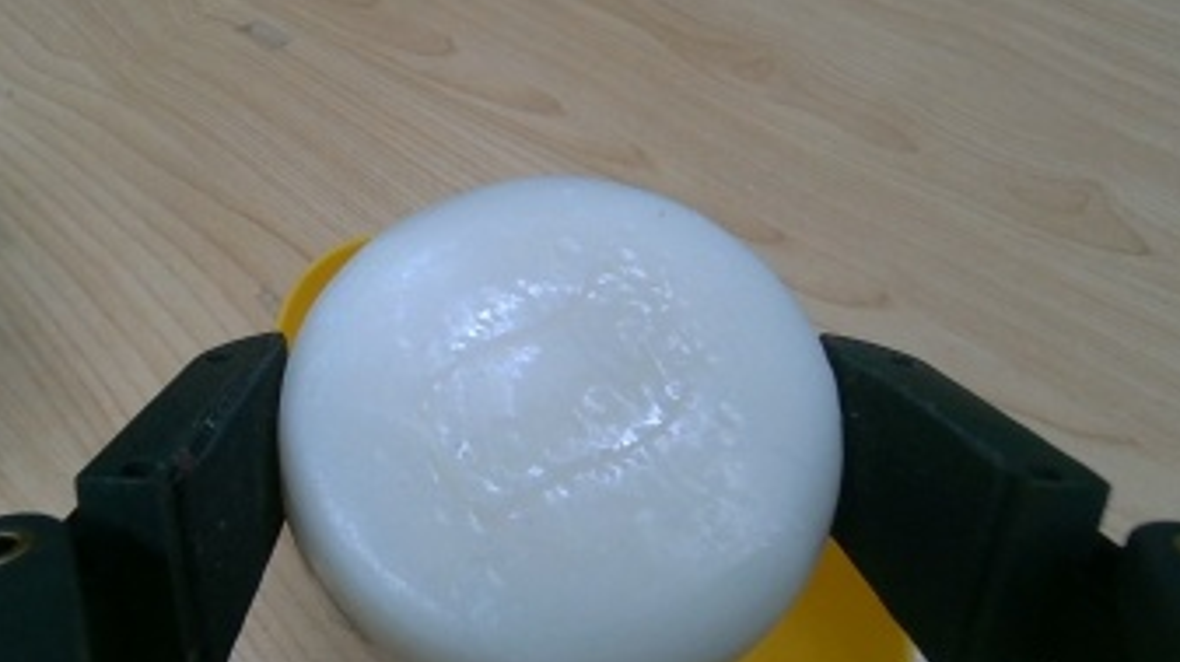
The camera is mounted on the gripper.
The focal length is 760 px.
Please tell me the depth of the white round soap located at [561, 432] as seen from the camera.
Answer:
7.8 centimetres from the camera.
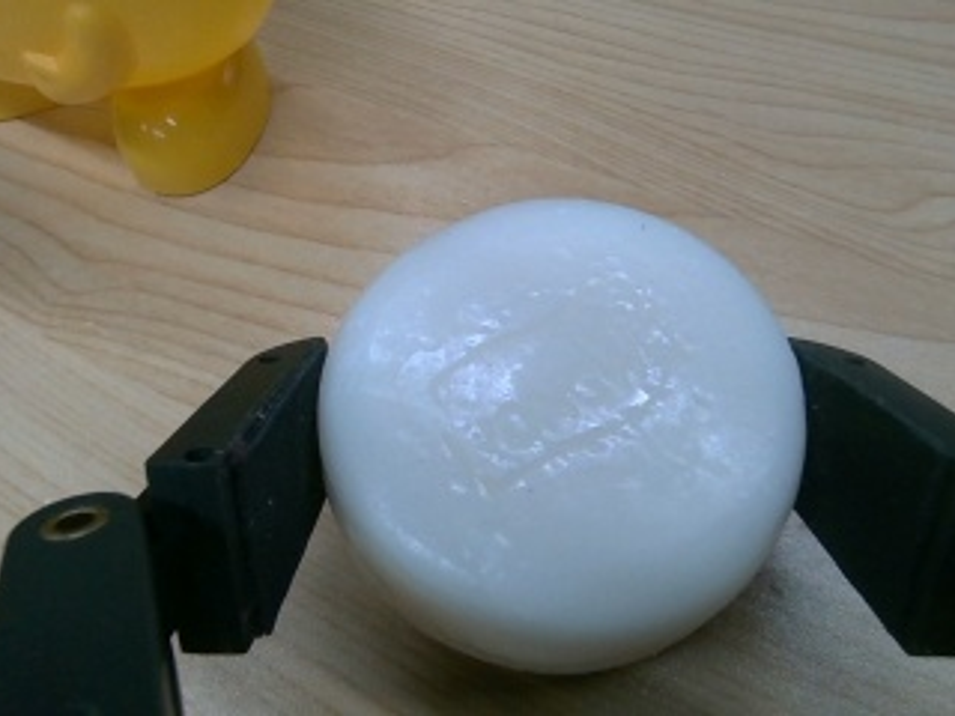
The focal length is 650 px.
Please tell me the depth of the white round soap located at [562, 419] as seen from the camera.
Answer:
7.5 centimetres from the camera.
